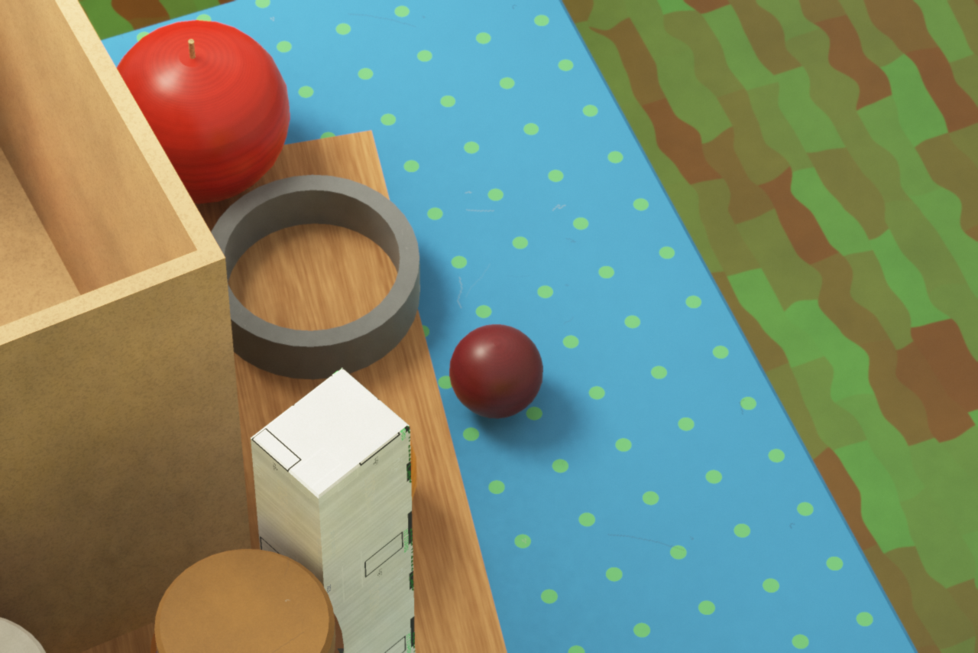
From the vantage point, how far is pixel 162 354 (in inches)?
53.23

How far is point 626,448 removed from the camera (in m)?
1.54

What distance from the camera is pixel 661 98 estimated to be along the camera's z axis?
8.227ft

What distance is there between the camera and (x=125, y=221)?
143.1 centimetres

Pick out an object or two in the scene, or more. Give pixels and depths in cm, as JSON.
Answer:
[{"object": "ball", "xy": [496, 371], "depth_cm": 152.2}]

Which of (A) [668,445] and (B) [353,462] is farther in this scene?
(A) [668,445]

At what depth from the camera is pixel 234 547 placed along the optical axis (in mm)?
1477

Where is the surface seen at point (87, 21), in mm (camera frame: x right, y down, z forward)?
(-153, -117, 1391)

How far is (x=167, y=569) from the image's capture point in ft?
4.81

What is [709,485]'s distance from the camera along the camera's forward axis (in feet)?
5.03

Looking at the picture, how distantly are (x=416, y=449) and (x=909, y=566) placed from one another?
805 mm

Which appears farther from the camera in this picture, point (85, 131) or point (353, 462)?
point (85, 131)

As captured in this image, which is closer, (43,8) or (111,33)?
(43,8)

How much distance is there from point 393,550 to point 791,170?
3.772 feet

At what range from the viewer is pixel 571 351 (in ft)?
5.16

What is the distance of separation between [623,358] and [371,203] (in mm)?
129

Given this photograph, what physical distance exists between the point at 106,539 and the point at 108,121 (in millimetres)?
166

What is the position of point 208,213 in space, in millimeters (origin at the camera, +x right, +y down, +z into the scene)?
(-124, -50, 1615)
